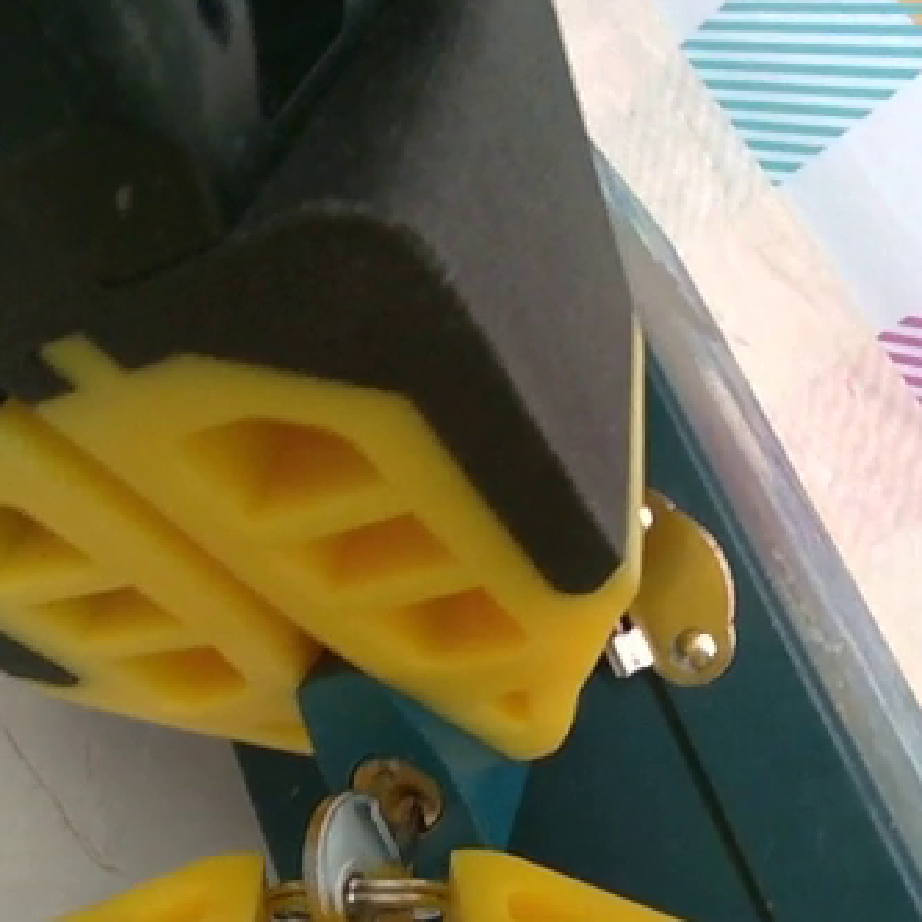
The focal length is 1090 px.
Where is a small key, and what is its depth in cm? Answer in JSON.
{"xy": [353, 881], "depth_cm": 8.9}
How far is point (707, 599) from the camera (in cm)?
11.7
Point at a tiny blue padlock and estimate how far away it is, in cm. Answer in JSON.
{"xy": [419, 743], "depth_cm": 9.4}
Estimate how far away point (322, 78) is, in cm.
6.3
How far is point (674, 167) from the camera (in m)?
0.45
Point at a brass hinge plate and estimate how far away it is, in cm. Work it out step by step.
Position in the image: (679, 599)
Edges: (682, 513), (682, 685)
Apparent span = 685 − 513 = 172 px
Real span ≈ 1.9 cm
Distance from the camera = focal length × real span ÷ apparent span = 1090 × 1.9 ÷ 172 = 12.0 cm
